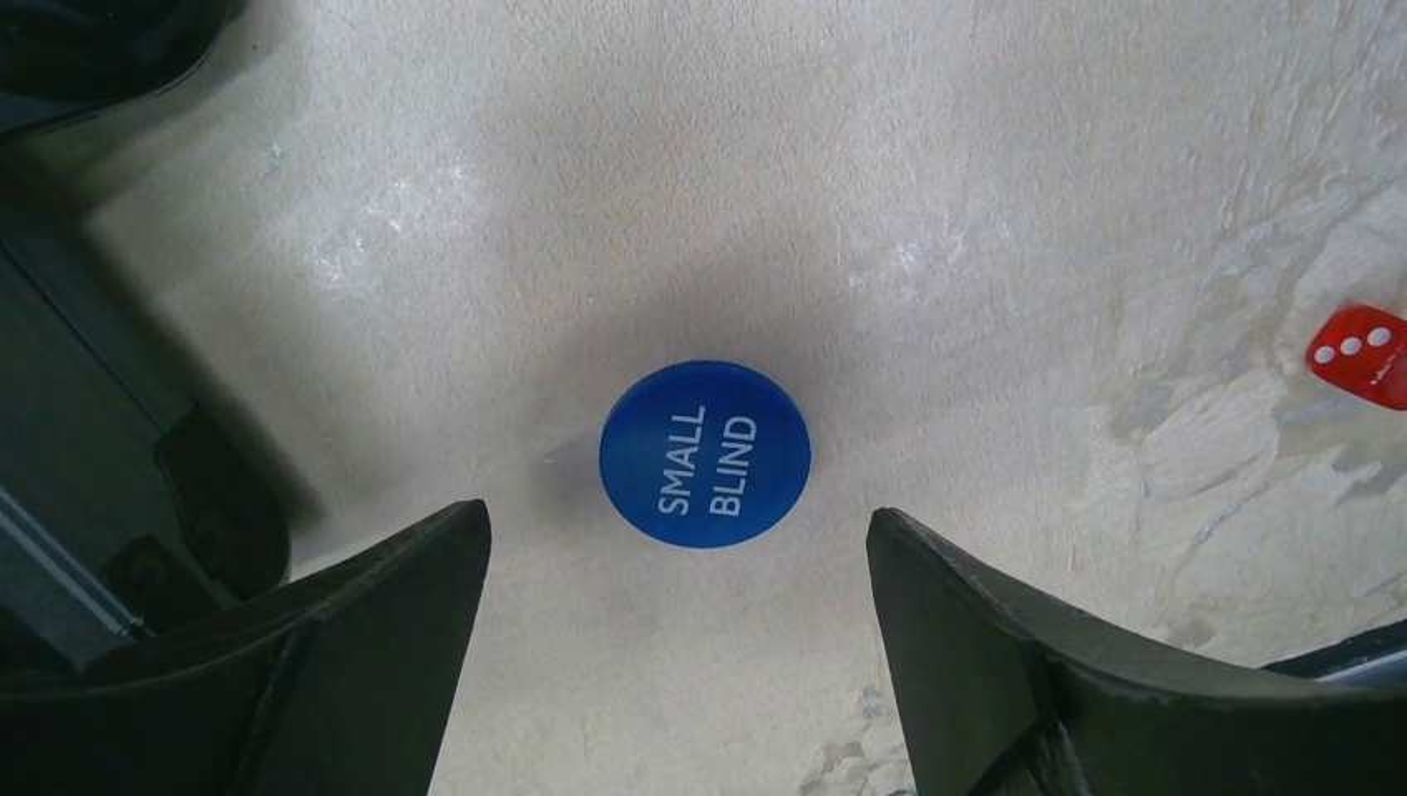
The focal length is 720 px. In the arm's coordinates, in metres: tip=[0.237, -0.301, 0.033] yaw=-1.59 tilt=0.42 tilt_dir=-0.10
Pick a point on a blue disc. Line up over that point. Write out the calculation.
Blue disc: pixel (705, 443)
Where the gripper would land: (677, 475)
Error right in the picture ≈ 0.007 m
Error up in the picture ≈ 0.008 m
Picture right, in the arm's axes = (cos(yaw), sin(yaw)) = (cos(-1.59), sin(-1.59)) = (-0.019, -1.000)
Picture up, in the arm's axes = (-sin(yaw), cos(yaw)) = (1.000, -0.019)
Move = error right · picture right + error up · picture up = 0.007 · (-0.019, -1.000) + 0.008 · (1.000, -0.019) = (0.008, -0.007) m
Goal = tip + move = (0.237, -0.301) + (0.008, -0.007) = (0.245, -0.308) m
Distance to move = √(0.008² + (-0.007)²) = 0.011 m
Lined up before the move (within 0.02 m)? 0.011 < 0.02, so yes
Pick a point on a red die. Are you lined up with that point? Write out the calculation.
Red die: pixel (1356, 352)
Where the gripper would land: (677, 475)
Error right in the picture ≈ 0.146 m
Error up in the picture ≈ 0.032 m
Picture right, in the arm's axes = (cos(yaw), sin(yaw)) = (cos(-1.59), sin(-1.59)) = (-0.019, -1.000)
Picture up, in the arm's axes = (-sin(yaw), cos(yaw)) = (1.000, -0.019)
Move = error right · picture right + error up · picture up = 0.146 · (-0.019, -1.000) + 0.032 · (1.000, -0.019) = (0.029, -0.147) m
Goal = tip + move = (0.237, -0.301) + (0.029, -0.147) = (0.266, -0.448) m
Distance to move = √(0.029² + (-0.147)²) = 0.150 m
Lined up (within 0.02 m)? 0.150 ≥ 0.02, so no
